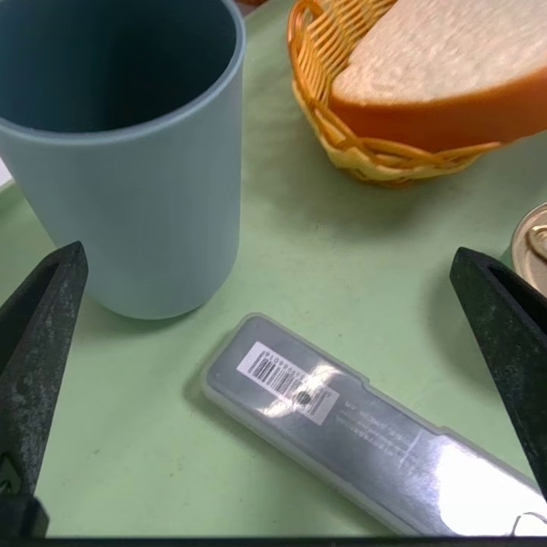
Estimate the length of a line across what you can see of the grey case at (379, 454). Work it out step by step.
Actual size ~ 3.4 cm
Edges: (351, 500), (407, 410)
Size in pixels = sqrt((407 - 351)**2 + (500 - 410)**2) = 106 px
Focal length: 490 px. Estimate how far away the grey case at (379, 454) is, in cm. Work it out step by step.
Distance from the camera = focal length * actual size / size in pixels = 490 * 3.4 / 106 = 15.7 cm
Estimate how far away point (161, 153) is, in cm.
11.1
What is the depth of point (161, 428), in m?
0.175
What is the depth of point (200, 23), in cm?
13.8
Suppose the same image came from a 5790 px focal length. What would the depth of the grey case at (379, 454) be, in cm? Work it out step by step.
Distance from the camera = focal length * actual size / size in pixels = 5790 * 3.4 / 106 = 185.7 cm
